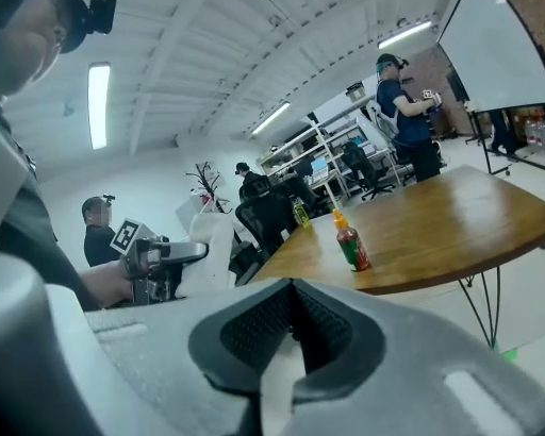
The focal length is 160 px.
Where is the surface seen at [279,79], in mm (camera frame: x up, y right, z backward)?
(2745, 62, -2523)

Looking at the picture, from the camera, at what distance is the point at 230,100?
8.174 feet

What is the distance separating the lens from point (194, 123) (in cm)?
285.5

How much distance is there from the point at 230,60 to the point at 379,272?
2.856 m

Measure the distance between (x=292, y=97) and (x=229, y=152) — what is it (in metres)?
2.114

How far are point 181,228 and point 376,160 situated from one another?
11.416 ft

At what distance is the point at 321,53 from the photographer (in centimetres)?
203.3

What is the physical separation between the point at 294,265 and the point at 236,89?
306.1 cm

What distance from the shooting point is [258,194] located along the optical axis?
126.6 centimetres

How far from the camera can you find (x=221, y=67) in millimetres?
1746

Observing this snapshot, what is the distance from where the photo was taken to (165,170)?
2716 mm

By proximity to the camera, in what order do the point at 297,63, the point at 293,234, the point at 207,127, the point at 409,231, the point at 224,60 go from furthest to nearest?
the point at 207,127, the point at 297,63, the point at 224,60, the point at 293,234, the point at 409,231

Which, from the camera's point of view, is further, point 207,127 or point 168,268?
point 207,127

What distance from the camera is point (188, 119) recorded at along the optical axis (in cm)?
263.0

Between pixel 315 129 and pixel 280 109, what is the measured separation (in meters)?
0.920

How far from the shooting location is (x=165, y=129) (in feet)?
8.216

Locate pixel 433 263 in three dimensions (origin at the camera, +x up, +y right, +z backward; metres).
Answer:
(-0.112, 0.346, -0.249)

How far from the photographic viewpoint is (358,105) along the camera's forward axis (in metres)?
2.629

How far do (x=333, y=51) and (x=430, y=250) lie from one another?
3.819m

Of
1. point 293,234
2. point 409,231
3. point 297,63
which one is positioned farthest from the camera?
point 297,63

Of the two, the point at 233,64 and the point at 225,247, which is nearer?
the point at 225,247

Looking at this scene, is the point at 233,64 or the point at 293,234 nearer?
the point at 293,234

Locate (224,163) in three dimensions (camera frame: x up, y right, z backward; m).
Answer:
(1.244, -1.142, -3.557)
